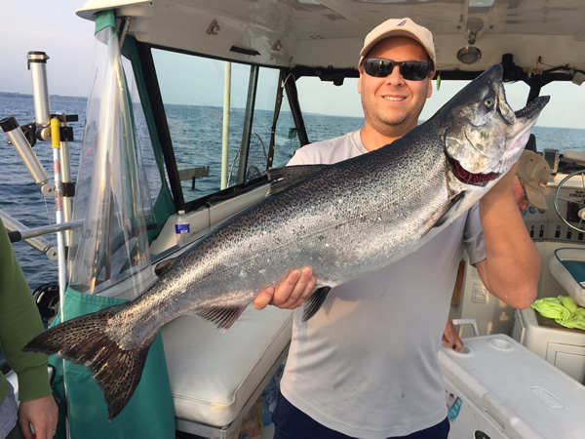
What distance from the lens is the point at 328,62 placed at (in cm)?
720

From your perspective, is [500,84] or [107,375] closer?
[500,84]

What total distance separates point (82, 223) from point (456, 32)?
18.7 feet

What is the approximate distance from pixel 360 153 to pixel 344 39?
561 centimetres

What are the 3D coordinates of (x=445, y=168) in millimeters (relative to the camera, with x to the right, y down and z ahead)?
(586, -197, 1585)

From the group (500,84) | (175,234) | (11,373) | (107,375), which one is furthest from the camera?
(175,234)

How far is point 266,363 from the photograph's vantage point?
291 centimetres

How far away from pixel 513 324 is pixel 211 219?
3544 millimetres

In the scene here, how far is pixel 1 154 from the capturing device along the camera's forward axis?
941 inches

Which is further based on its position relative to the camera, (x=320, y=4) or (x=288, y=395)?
(x=320, y=4)

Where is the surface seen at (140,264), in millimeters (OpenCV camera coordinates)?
(-1100, 329, 2992)

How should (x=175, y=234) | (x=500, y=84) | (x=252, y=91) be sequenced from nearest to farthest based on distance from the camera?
1. (x=500, y=84)
2. (x=175, y=234)
3. (x=252, y=91)

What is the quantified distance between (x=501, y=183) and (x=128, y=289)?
2398 millimetres

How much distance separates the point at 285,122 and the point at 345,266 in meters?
6.65

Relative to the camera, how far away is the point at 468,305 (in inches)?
175

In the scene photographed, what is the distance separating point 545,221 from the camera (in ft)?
15.1

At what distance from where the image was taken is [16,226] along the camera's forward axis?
2742 millimetres

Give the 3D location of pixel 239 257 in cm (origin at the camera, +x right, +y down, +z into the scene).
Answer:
(-23, 16, 178)

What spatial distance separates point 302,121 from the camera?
8.55 meters

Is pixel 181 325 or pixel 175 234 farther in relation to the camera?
pixel 175 234

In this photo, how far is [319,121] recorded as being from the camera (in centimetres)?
954

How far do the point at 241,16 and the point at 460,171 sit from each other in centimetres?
408

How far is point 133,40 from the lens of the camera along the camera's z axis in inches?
151
